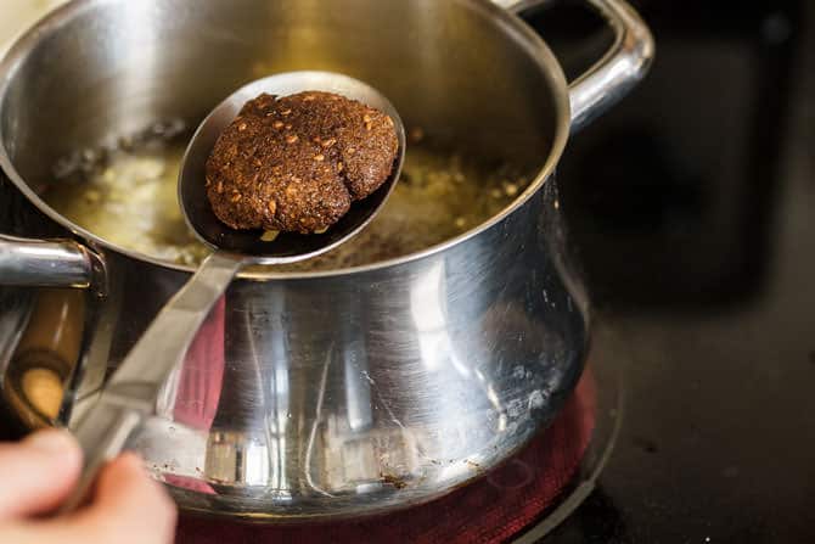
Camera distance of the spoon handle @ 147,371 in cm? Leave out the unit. 52.2
